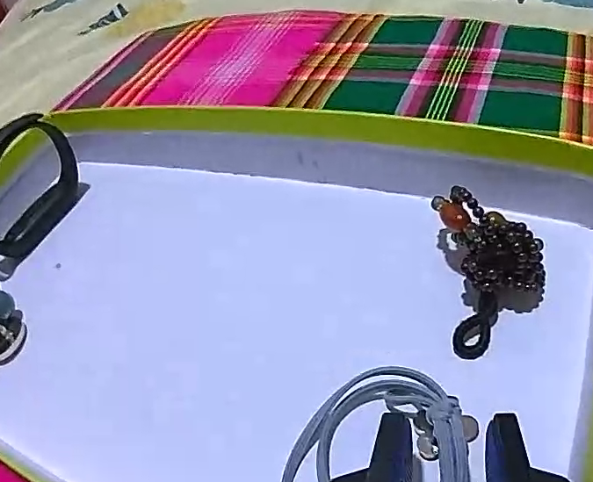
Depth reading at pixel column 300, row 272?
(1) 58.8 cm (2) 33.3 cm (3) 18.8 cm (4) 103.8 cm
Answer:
3
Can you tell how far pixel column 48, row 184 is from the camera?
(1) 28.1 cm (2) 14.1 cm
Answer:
1
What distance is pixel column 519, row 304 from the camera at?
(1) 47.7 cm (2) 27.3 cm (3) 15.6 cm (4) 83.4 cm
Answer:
3
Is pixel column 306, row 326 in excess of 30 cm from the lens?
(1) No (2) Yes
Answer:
1
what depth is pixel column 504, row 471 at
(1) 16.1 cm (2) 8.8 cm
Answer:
2
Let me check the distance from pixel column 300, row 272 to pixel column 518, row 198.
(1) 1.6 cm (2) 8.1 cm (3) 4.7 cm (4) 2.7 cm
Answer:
2
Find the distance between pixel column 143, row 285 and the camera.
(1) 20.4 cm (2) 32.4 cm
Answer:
1
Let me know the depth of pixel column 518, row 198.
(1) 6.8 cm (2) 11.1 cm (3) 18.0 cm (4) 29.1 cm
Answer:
3
